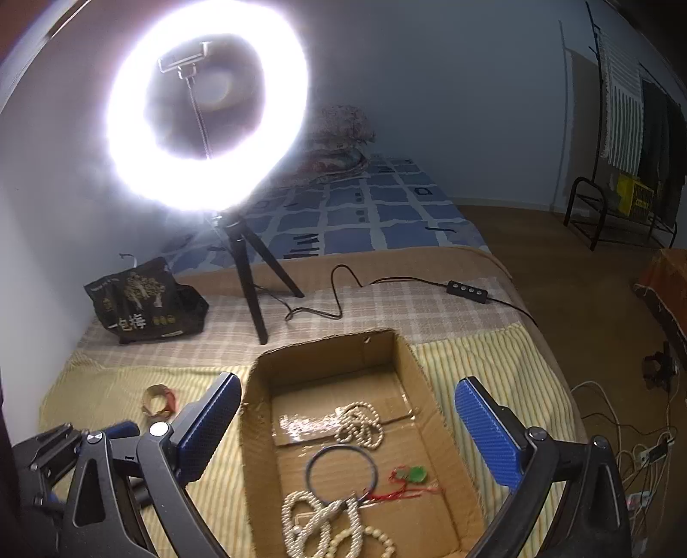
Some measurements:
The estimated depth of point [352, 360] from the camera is 307 mm.
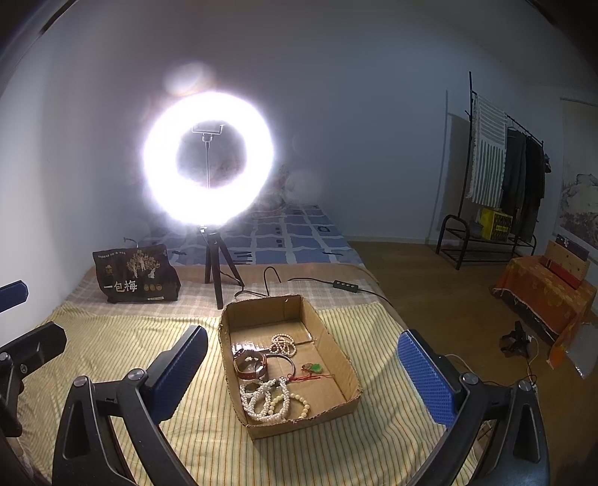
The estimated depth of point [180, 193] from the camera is 436 mm.
